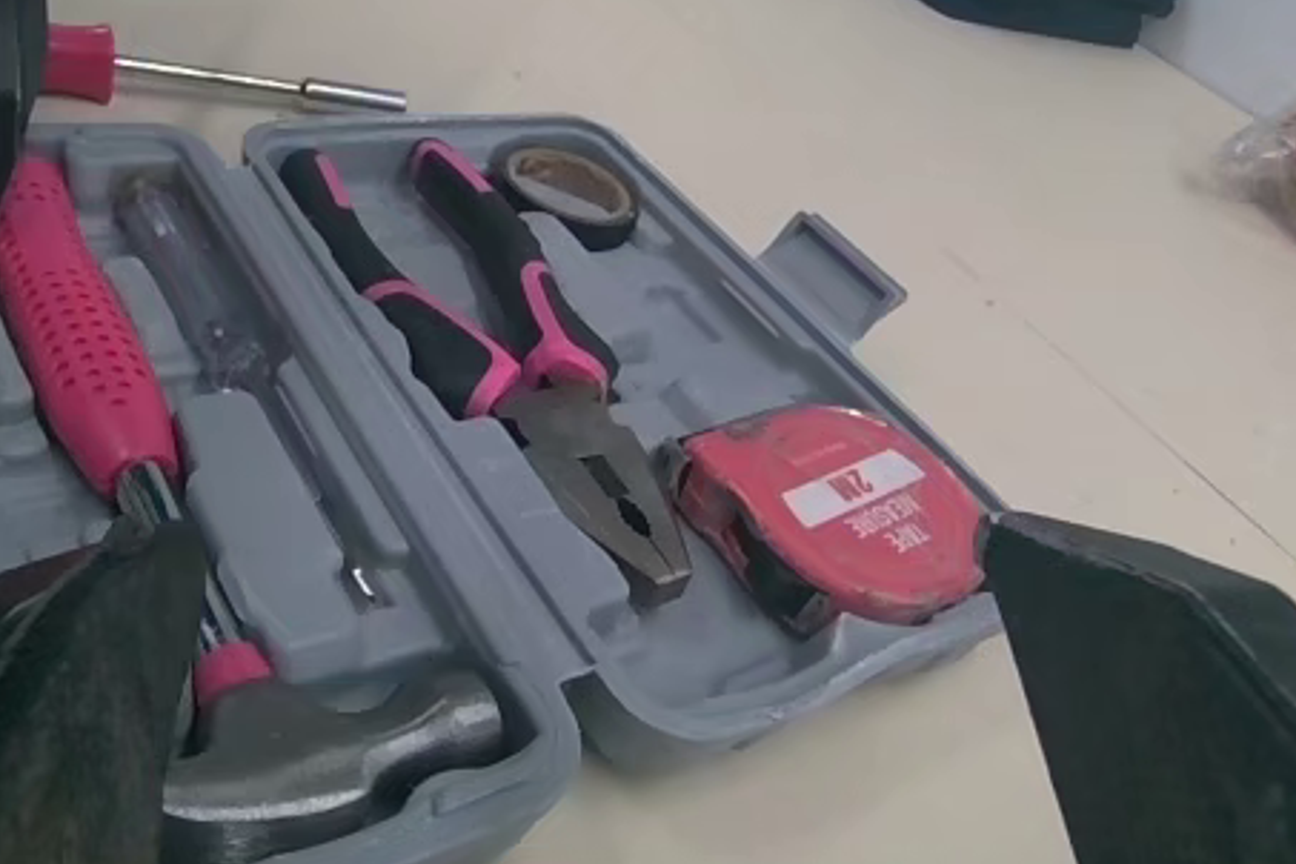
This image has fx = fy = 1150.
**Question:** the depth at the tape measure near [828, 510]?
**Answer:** It's 23.8cm away.

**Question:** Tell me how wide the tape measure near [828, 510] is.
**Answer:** It measures about 6.3cm.

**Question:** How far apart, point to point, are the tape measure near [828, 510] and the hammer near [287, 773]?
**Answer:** 12.4cm or so.

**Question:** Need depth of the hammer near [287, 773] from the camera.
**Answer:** The camera is 17.2cm from the hammer near [287, 773].

